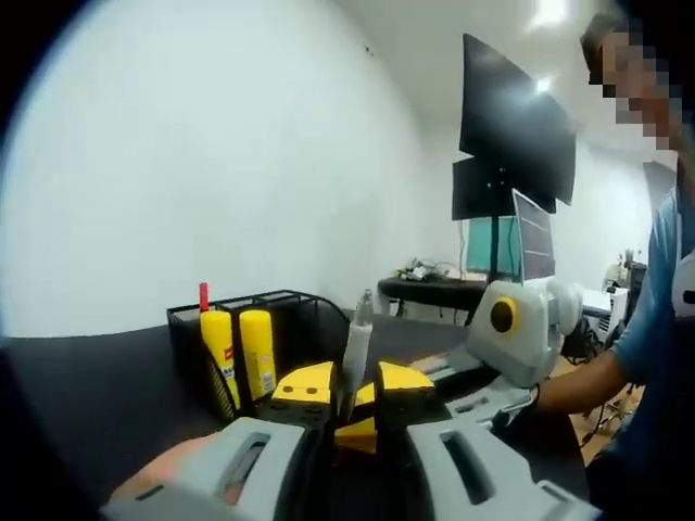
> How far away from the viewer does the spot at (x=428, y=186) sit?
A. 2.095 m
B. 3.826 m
A. 2.095 m
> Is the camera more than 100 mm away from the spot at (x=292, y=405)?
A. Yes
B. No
B. No
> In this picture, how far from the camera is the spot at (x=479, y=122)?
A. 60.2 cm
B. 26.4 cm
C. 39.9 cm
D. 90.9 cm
C. 39.9 cm
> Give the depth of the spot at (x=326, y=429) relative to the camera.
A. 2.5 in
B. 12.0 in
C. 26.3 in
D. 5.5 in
A. 2.5 in
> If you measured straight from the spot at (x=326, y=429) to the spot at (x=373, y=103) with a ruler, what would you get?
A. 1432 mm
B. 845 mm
A. 1432 mm
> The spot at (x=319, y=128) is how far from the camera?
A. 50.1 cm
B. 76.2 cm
B. 76.2 cm
